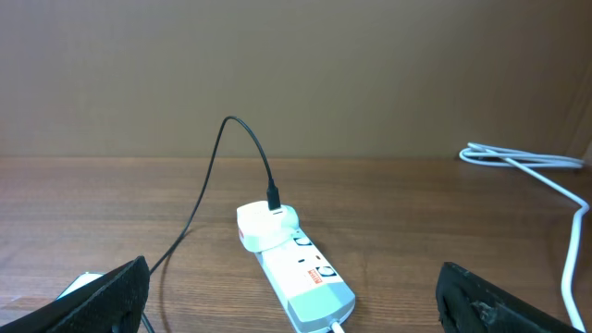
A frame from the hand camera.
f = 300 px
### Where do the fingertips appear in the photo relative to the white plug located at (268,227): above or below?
below

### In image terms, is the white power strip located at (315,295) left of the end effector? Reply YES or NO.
NO

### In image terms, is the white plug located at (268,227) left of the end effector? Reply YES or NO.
YES

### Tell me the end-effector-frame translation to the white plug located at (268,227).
left 29 mm, down 132 mm, forward 207 mm

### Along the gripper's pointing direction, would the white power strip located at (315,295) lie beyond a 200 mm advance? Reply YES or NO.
NO

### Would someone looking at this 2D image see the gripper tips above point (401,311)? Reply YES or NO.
YES

